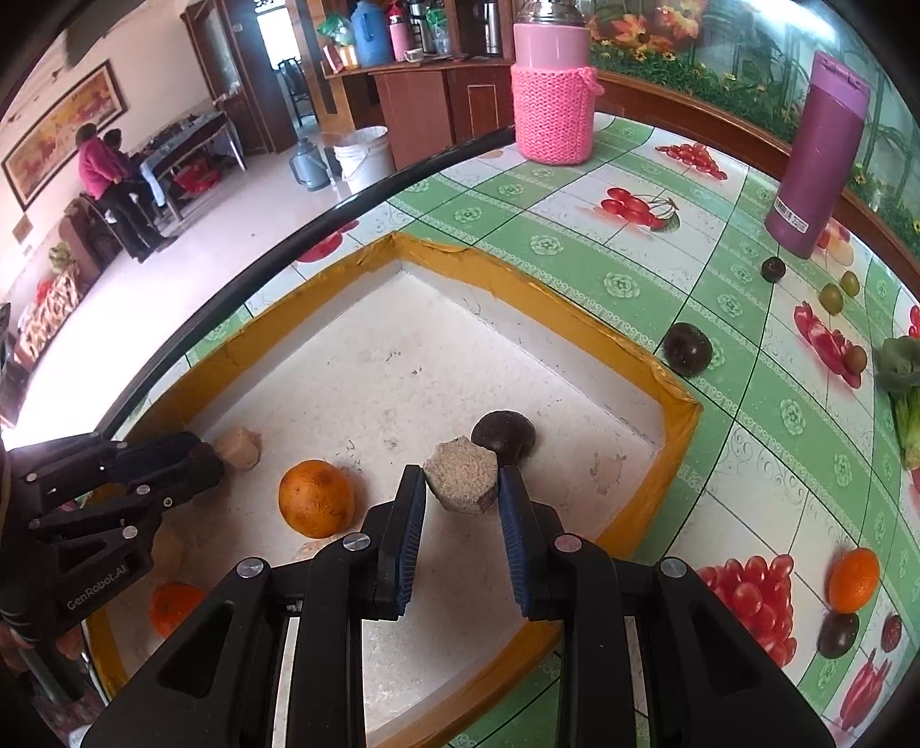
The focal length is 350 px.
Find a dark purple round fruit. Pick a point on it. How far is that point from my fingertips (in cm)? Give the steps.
Where the fingertips would meet: pixel (459, 481), depth ~ 12.9 cm
Dark purple round fruit: pixel (505, 435), depth ~ 13.3 cm
Ahead = object depth - fingertip depth = 13.3 - 12.9 = 0.4 cm
Right of the fingertips ~ 1.7 cm
Down from the fingertips ~ -1.7 cm
Distance = sqrt(ahead**2 + right**2 + down**2) = sqrt(0.4**2 + 1.7**2 + (-1.7)**2) = 2.4 cm
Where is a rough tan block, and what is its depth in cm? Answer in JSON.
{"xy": [462, 482], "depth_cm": 11.4}
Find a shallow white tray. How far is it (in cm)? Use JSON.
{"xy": [679, 415], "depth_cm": 10.9}
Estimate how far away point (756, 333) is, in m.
0.164
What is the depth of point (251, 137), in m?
2.572
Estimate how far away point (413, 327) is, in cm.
18.9
